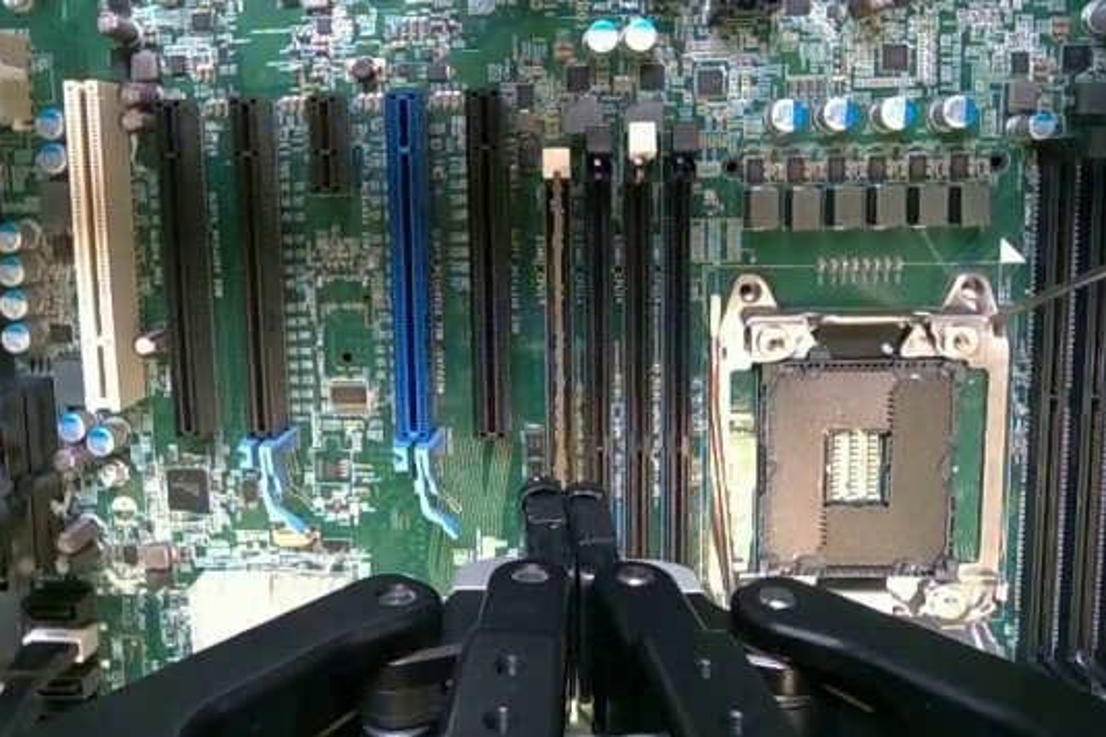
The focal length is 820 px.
The empty chip socket near <858, 460> measures 2 inches across.
The camera sees the motherboard near <348, 183> at a depth of 8 inches.
Looking through the camera, the empty chip socket near <858, 460> is about 8 inches away.
